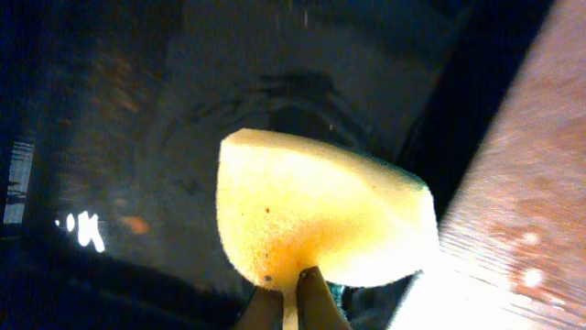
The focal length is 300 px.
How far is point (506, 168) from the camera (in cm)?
14.5
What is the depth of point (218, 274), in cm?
16.0
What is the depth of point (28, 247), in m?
0.158
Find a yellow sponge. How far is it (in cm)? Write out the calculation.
Location: (320, 215)
Edges: (216, 205), (436, 226)
Apparent size = √((436 − 216)² + (226 − 205)²) = 221 px
Physical size ≈ 5.8 cm
Depth = focal length × physical size ÷ apparent size = 300 × 5.8 ÷ 221 = 7.9 cm
